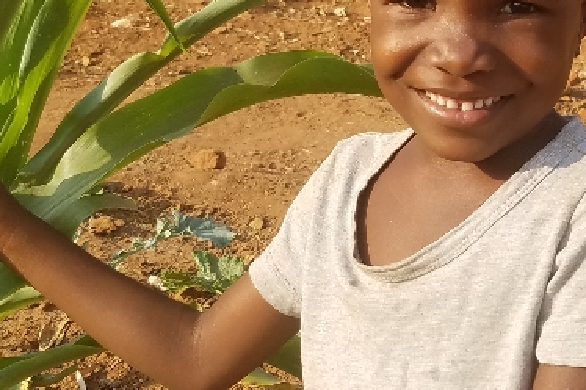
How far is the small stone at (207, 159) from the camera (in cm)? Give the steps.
Endpoints: (188, 160), (225, 160)
Actual span ≈ 10.2 cm
Span in the image = 225 − 188 = 37 px
Focal length ≈ 1210 px
Depth = focal length × actual span / span in the image = 1210 × 10.2 / 37 = 333.6 cm
